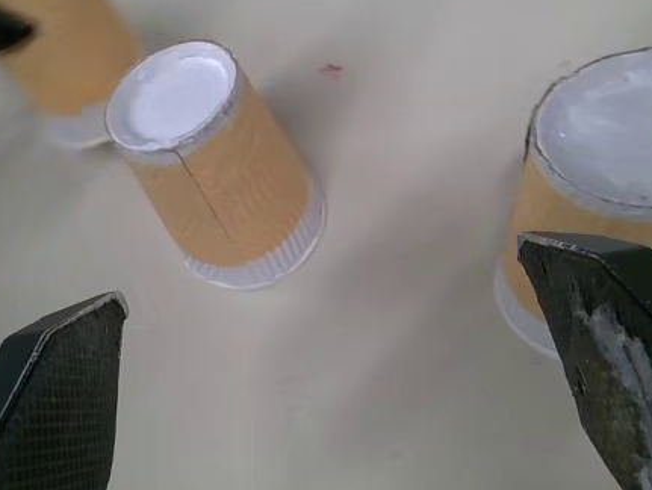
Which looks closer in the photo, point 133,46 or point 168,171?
point 168,171

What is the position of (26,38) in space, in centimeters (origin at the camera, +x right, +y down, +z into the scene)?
(-13.1, -9.1, 24.9)

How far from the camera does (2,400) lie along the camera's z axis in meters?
0.064

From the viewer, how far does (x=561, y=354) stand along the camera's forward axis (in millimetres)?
95

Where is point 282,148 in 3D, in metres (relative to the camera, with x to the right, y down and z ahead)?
(-0.017, -0.037, 0.230)

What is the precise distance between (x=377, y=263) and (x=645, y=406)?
175mm

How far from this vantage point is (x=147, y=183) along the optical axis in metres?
0.207

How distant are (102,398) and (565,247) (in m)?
0.072

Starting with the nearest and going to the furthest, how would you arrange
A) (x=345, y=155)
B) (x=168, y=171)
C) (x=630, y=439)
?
(x=630, y=439) < (x=168, y=171) < (x=345, y=155)

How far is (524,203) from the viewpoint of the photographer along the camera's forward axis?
181mm

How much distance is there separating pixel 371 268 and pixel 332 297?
0.066 feet

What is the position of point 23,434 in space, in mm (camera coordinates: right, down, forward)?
(-34, 21, 64)

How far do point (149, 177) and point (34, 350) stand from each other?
0.139 metres

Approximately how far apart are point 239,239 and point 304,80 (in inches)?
4.49

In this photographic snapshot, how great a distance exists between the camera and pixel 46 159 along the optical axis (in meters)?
0.315

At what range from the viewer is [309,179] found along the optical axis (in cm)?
25.3

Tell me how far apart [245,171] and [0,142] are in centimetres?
20.2

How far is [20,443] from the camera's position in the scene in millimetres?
63

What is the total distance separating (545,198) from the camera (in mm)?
165

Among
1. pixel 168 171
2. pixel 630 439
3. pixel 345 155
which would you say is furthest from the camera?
pixel 345 155

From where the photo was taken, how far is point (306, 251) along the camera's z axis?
0.252m

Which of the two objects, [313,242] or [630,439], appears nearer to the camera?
[630,439]

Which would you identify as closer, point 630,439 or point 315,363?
point 630,439
